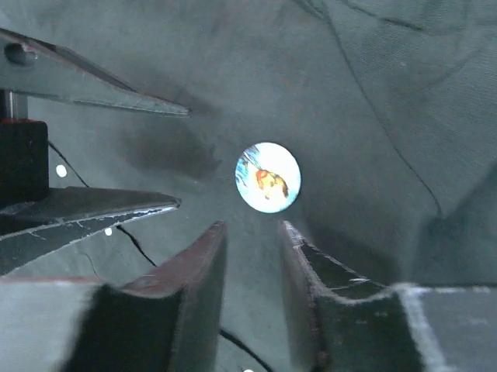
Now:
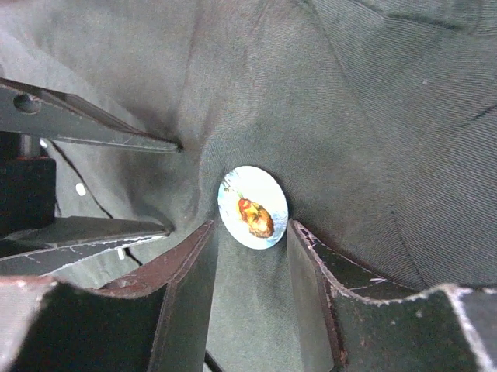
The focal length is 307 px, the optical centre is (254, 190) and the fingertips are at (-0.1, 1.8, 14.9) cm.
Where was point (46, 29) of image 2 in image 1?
[53, 11]
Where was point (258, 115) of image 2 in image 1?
[277, 93]
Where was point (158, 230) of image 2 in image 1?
[168, 201]
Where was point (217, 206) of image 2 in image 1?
[234, 178]
